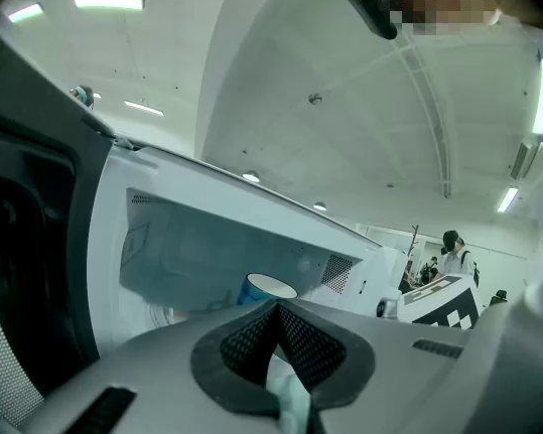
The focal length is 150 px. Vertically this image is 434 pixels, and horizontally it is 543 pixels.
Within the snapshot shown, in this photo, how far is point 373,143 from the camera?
2.483 metres

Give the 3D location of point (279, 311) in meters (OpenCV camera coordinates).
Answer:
(0.005, 0.065, 0.093)

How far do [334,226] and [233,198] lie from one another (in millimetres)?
115

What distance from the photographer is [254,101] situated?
2.380 metres

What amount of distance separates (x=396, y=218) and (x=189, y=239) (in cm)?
600.8

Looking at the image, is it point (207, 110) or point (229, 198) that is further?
point (207, 110)

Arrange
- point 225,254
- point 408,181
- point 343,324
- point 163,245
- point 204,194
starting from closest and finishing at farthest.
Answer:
point 343,324 < point 204,194 < point 163,245 < point 225,254 < point 408,181

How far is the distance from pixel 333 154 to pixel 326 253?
3.576m

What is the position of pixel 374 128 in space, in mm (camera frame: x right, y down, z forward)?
(1774, -1574, 2163)

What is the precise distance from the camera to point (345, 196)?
4711mm

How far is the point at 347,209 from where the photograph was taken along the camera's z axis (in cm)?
521.2

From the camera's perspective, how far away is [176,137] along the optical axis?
376.9 centimetres

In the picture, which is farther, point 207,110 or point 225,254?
point 207,110

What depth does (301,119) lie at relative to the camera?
2.556 metres

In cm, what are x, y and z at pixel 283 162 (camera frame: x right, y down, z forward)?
(33.1, -150.9, 409.2)

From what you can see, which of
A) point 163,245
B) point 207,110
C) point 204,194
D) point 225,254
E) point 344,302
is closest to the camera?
point 204,194

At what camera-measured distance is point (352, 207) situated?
198.41 inches

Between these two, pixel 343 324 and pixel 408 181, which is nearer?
pixel 343 324

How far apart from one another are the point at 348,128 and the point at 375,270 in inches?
119.28

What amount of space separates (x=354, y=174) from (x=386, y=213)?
2.208 meters

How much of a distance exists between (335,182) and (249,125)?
9.167 feet

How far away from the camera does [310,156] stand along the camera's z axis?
3519mm

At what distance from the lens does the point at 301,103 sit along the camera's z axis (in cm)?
221.4
